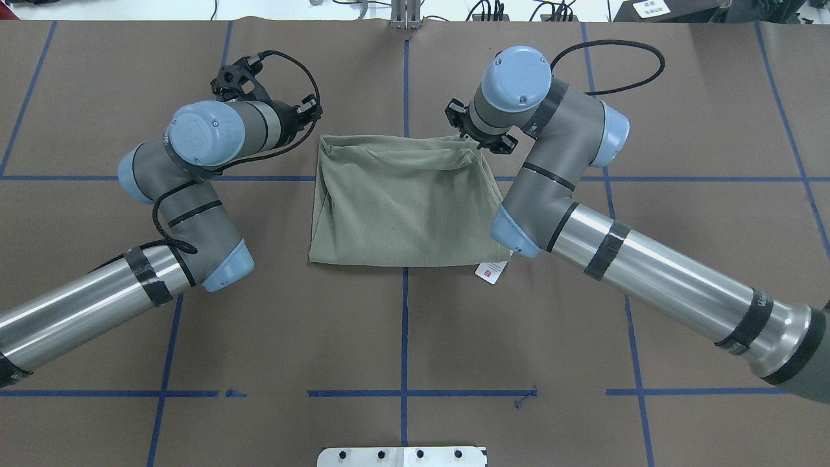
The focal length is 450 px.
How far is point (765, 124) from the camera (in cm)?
95.0
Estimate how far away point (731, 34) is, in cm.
103.3
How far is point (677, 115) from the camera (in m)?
0.961
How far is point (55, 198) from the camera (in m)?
0.873
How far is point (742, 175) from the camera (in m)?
0.902
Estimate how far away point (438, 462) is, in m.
0.706
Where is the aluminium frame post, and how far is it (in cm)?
(405, 14), 99.1 cm
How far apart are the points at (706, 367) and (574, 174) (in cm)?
47.4
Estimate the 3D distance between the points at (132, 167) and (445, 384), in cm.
56.6
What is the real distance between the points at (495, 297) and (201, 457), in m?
0.547
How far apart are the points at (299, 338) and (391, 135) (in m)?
0.424
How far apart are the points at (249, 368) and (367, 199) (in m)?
0.358
